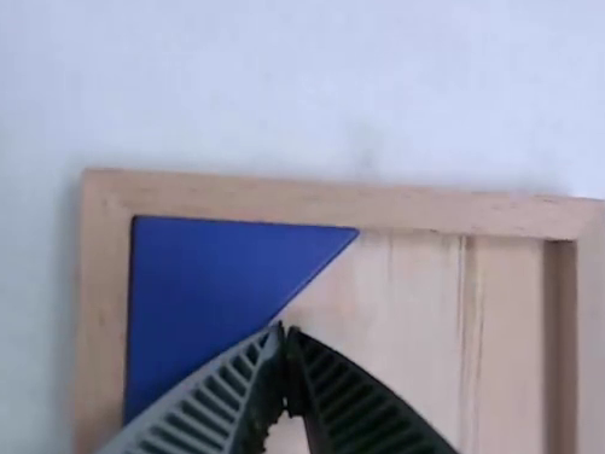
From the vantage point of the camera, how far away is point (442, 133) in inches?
5.36

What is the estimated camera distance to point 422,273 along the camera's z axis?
13.2cm

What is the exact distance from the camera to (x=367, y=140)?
0.133 meters

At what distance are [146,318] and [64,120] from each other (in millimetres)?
47

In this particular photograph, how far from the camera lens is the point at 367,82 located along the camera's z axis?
0.134m

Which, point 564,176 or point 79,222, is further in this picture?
point 564,176

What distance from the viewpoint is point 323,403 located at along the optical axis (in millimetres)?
99

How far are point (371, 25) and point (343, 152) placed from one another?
32mm

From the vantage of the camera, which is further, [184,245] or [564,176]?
[564,176]

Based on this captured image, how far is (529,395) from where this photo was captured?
13.6 centimetres

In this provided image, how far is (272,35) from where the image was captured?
0.428 ft

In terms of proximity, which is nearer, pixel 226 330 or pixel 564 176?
pixel 226 330

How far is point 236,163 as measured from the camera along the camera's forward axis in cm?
12.7

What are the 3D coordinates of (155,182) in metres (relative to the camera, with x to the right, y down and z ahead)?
(-0.032, -0.010, 0.120)

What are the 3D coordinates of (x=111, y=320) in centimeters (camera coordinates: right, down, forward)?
(-4.1, 2.0, 11.8)

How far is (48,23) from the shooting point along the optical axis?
4.80 inches

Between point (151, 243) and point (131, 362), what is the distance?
0.026 m

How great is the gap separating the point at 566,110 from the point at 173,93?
100 mm

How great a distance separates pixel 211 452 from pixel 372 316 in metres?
0.055

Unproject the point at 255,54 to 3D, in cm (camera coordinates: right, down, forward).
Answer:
(-1.1, -4.0, 12.9)

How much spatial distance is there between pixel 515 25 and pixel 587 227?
0.055 metres
